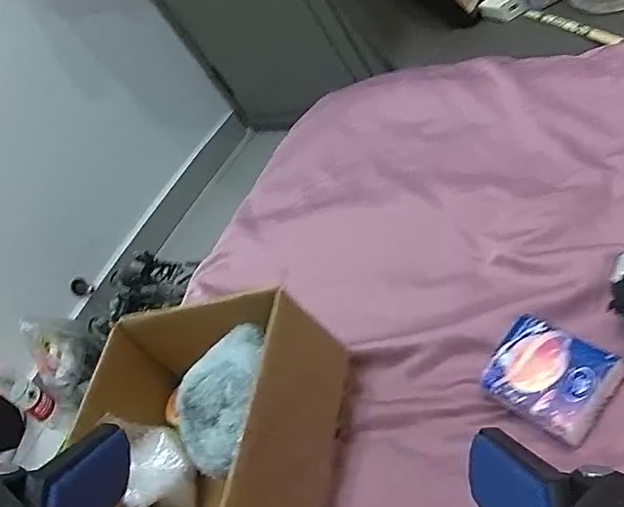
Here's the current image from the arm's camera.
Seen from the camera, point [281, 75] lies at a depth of 5 feet.
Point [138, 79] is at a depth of 5 feet.
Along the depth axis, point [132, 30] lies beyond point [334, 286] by 3 feet.
